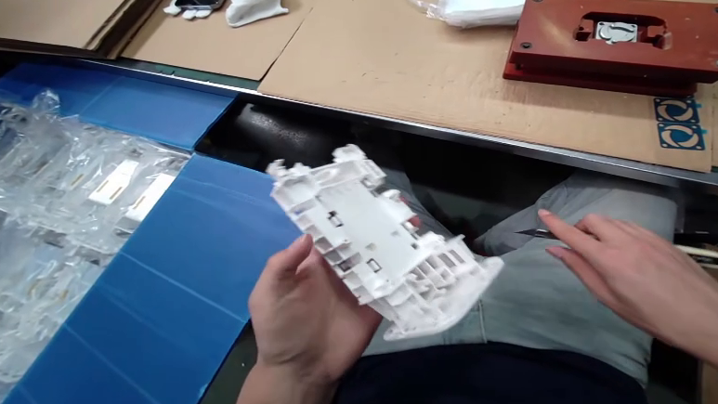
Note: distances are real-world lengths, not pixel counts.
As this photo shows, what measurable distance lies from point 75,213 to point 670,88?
81.8 cm

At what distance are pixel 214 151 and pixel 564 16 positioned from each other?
4.034ft

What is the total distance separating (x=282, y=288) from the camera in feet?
0.716

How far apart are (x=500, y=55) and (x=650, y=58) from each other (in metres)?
0.160

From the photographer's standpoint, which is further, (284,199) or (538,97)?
(538,97)

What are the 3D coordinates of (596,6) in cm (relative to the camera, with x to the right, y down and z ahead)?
(25.4, -27.6, 23.2)

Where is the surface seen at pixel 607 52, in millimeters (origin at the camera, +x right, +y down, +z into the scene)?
(250, -196, 229)

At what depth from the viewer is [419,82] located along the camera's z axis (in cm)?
34.1

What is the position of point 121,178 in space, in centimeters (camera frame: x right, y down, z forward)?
(-36.7, -5.9, 54.5)

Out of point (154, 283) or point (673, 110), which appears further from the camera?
point (154, 283)

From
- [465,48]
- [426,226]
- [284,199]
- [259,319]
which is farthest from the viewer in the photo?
[426,226]

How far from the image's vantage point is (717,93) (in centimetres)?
24.3

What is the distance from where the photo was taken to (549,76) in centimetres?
28.4

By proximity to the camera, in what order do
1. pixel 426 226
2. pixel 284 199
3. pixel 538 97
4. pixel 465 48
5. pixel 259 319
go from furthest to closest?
1. pixel 426 226
2. pixel 465 48
3. pixel 538 97
4. pixel 284 199
5. pixel 259 319

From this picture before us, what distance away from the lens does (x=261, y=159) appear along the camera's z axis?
1.152 metres

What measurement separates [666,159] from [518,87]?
0.189 m

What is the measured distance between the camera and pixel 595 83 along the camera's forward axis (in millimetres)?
266

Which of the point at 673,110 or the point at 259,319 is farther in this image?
the point at 673,110

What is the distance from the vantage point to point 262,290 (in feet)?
0.714

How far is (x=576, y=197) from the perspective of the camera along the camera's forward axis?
412mm

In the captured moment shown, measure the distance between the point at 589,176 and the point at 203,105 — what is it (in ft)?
2.002

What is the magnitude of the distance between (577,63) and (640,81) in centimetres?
7.1

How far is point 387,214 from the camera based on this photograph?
0.265 meters
